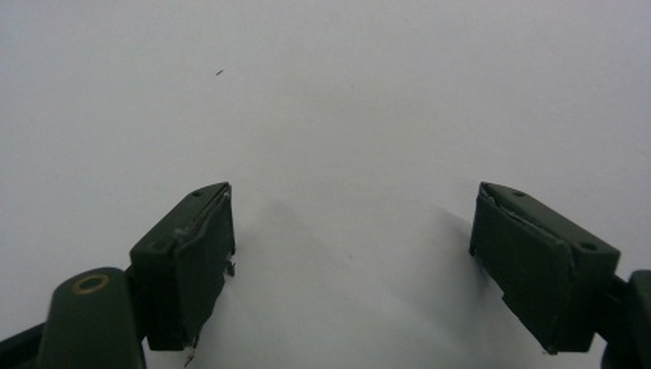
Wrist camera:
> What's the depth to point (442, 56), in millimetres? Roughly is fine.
Around 146 millimeters
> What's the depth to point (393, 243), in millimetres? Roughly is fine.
Around 104 millimeters
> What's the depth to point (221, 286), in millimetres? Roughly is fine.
Around 91 millimeters
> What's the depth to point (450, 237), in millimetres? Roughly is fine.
Around 105 millimeters
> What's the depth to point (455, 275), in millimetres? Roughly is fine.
Around 99 millimeters
